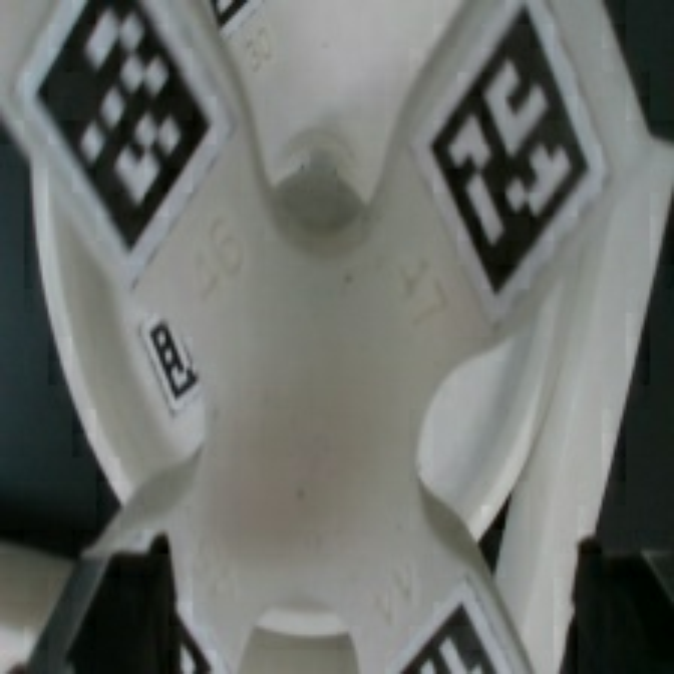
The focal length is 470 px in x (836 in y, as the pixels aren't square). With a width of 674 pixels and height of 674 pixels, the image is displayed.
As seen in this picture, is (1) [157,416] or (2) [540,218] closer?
(2) [540,218]

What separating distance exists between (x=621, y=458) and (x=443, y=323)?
174 mm

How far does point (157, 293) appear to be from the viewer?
8.4 centimetres

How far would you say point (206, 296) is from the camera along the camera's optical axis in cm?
8.4

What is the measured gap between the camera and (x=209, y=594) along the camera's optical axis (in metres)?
0.096

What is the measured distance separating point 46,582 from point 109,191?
17.1cm

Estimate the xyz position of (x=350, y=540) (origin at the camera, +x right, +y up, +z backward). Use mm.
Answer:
(2, -23, -95)

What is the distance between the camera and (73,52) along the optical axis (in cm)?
7.6

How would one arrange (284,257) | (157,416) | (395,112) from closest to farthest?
(284,257) → (395,112) → (157,416)

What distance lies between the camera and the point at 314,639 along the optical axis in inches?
8.35

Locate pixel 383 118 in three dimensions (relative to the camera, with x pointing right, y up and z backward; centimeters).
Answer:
(1.6, 4.7, -18.6)

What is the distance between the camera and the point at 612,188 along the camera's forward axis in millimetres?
84

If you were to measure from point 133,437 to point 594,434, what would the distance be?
18.9 centimetres

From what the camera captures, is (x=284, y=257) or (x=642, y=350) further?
(x=642, y=350)

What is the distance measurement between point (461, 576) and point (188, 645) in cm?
5.7

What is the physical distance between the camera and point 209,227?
0.082 meters

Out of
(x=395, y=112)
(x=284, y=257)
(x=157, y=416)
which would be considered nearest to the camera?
(x=284, y=257)

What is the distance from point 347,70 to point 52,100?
121 millimetres

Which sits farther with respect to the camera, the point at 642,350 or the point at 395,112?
the point at 642,350

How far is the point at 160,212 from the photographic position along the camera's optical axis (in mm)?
81

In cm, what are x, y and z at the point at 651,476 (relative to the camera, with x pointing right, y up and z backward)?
(14.3, -3.8, -22.1)

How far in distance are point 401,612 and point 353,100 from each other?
11.9 centimetres

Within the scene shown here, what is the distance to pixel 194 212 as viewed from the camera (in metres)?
0.081
